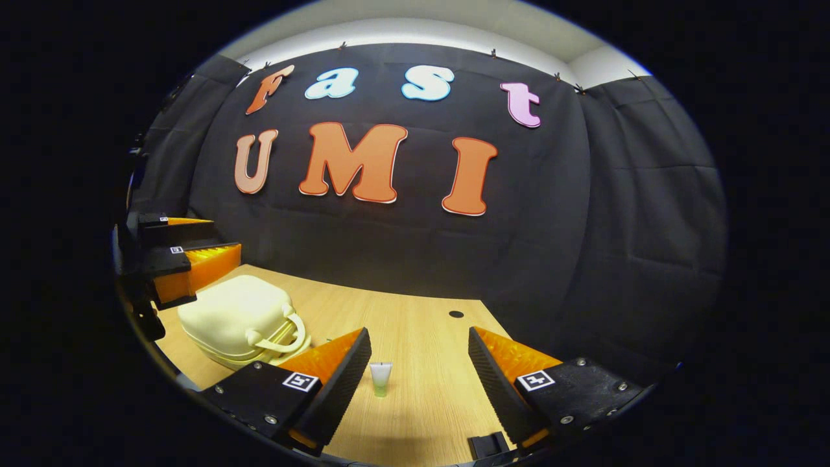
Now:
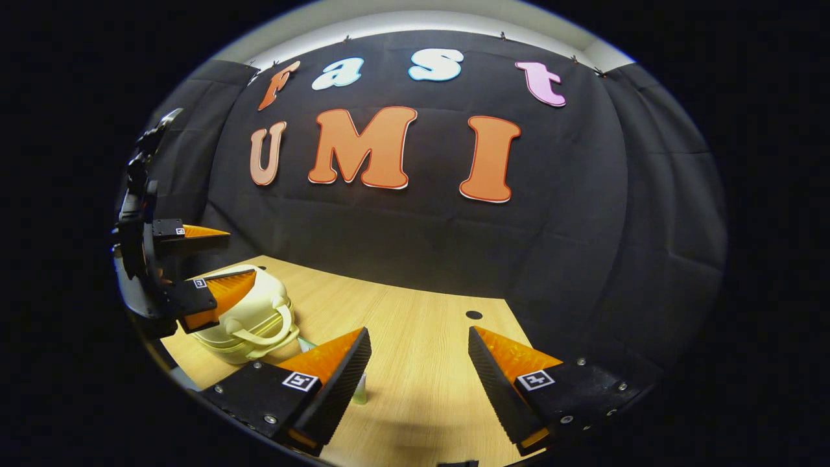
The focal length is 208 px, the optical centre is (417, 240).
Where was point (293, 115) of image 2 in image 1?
[284, 124]
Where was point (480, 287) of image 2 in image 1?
[458, 290]
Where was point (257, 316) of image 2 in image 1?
[272, 326]
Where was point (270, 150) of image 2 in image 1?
[259, 158]
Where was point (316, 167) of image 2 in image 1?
[307, 178]
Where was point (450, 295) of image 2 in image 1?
[432, 298]
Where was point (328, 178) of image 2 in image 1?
[319, 190]
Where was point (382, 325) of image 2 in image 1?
[378, 327]
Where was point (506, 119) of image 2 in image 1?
[486, 141]
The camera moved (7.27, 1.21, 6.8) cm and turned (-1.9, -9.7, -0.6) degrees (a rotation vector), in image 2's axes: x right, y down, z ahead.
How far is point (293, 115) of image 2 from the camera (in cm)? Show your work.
Match in image 1: (284, 124)
Lens distortion: too large to triangulate
Depth by eye ≈ 56.5 cm
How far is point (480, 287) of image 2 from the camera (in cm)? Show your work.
Match in image 1: (458, 290)
Lens distortion: too large to triangulate
Depth by eye ≈ 67.8 cm
